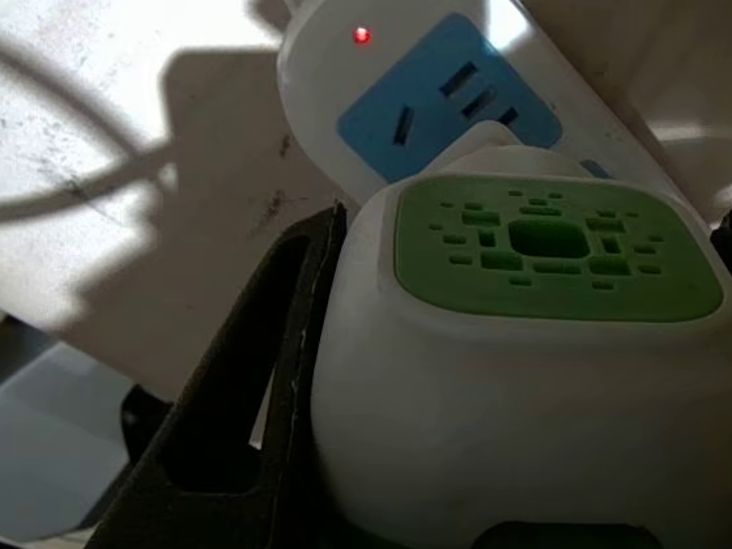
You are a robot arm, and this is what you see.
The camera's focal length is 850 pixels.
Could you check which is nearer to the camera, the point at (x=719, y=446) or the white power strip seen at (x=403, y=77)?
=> the point at (x=719, y=446)
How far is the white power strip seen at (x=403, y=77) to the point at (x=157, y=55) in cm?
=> 6.3 cm
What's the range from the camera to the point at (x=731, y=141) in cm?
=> 20.4 cm
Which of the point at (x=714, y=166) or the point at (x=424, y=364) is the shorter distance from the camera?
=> the point at (x=424, y=364)
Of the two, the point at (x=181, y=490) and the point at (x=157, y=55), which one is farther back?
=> the point at (x=157, y=55)
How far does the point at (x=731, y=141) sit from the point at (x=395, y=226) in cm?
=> 14.4 cm
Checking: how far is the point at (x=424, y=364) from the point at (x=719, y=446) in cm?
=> 2.9 cm
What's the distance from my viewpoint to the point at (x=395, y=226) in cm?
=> 9.4 cm
